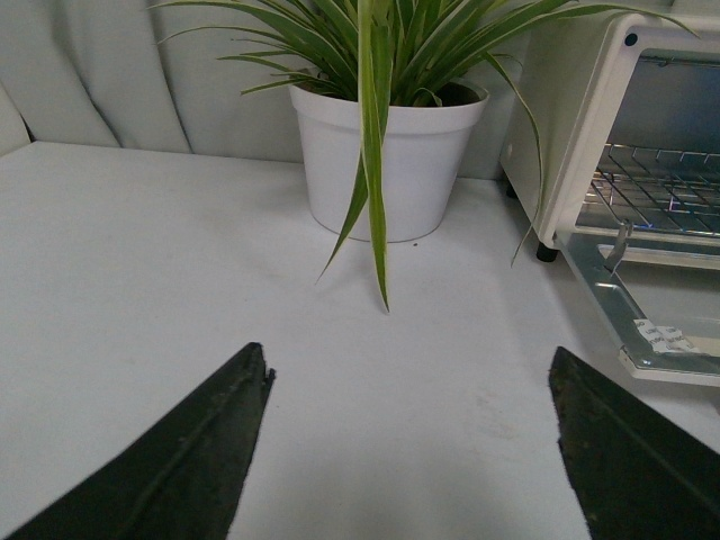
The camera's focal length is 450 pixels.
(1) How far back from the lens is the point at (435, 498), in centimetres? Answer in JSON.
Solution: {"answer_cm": 22.0}
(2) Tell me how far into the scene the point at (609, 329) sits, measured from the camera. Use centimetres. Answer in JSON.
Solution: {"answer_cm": 27.6}
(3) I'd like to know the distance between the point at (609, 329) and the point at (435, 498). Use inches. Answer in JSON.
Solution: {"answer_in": 5.9}
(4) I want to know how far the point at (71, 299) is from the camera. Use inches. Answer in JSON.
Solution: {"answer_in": 12.9}
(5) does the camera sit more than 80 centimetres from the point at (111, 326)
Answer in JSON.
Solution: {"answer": false}
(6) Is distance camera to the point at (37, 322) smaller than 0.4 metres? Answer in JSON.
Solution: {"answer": true}
